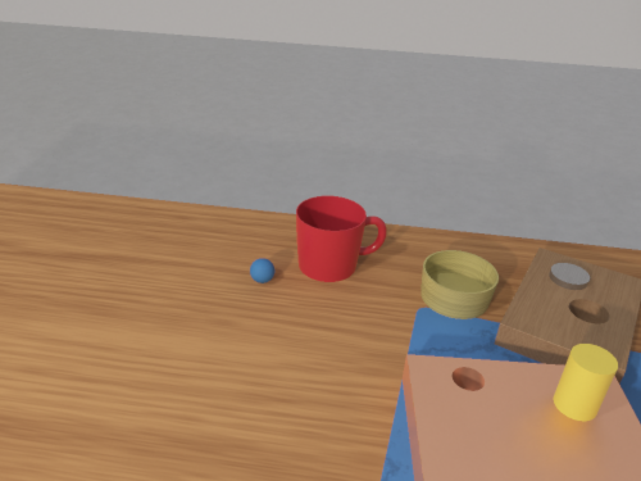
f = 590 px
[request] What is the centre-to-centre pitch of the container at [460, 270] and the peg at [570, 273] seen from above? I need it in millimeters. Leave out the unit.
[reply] 123
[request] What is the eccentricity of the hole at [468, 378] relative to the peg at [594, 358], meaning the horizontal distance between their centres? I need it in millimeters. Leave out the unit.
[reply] 88
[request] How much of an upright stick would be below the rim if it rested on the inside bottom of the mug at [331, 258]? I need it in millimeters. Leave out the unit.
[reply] 67
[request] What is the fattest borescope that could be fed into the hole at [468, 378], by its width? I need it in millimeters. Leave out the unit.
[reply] 28
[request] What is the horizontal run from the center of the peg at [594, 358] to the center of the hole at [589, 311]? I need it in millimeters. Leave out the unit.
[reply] 146
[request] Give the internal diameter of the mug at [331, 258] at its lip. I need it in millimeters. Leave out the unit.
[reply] 78
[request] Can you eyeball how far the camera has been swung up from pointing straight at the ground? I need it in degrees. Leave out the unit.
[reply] 57
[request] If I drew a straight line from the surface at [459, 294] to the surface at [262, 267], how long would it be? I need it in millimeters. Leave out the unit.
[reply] 214
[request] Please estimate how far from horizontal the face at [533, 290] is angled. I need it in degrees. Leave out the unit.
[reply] 0
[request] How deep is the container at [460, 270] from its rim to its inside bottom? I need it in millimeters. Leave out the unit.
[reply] 29
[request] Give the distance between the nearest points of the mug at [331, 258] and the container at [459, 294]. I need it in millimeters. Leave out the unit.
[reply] 57
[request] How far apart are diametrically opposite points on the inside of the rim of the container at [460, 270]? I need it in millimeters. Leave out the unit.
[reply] 76
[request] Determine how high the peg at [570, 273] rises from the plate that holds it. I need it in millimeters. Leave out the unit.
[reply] 8
